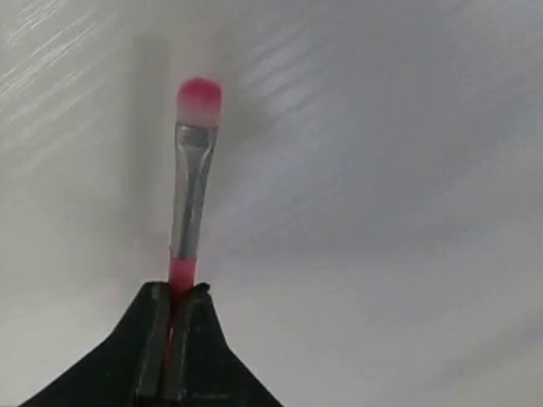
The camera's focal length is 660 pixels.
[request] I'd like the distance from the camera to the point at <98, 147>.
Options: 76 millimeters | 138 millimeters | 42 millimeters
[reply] 138 millimeters
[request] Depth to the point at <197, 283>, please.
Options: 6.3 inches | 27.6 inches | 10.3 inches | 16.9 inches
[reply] 6.3 inches
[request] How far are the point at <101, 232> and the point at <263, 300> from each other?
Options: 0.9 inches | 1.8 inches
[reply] 1.8 inches
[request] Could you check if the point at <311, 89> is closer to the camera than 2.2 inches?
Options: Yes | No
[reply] No
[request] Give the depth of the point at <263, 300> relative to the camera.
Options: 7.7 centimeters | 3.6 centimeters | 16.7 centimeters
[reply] 16.7 centimeters
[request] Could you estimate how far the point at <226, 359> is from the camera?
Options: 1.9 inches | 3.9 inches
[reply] 3.9 inches
